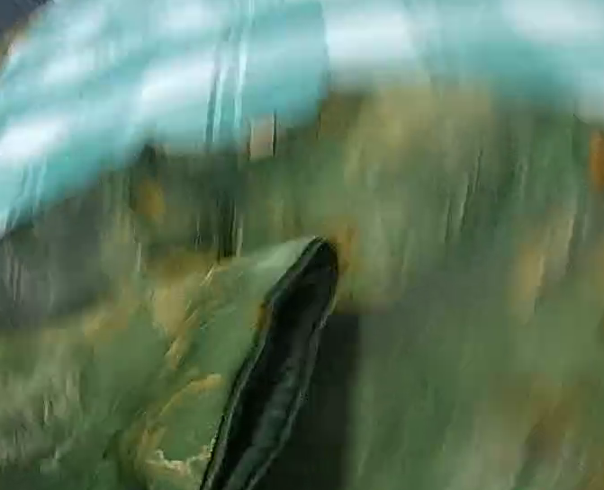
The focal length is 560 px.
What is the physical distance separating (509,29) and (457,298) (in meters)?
0.322

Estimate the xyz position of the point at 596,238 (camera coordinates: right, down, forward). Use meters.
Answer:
(0.123, -0.009, 0.209)

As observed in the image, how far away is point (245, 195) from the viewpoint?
11.81 inches

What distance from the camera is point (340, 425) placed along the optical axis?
0.601 ft

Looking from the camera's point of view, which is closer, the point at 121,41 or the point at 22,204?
the point at 22,204

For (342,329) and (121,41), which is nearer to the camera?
(342,329)

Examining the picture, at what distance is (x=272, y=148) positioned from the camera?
33.6 centimetres

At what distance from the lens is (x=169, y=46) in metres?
0.578

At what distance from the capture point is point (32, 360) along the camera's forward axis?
0.821ft

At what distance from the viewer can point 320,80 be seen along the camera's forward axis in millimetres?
422

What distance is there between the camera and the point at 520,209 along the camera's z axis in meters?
0.231

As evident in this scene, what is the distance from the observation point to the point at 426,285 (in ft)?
0.716

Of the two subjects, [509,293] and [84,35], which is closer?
[509,293]

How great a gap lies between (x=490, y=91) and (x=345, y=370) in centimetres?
18.5

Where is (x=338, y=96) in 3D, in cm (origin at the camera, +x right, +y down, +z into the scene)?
(2.5, -9.1, 33.1)

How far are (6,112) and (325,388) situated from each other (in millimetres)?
612

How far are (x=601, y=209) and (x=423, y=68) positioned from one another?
219 mm
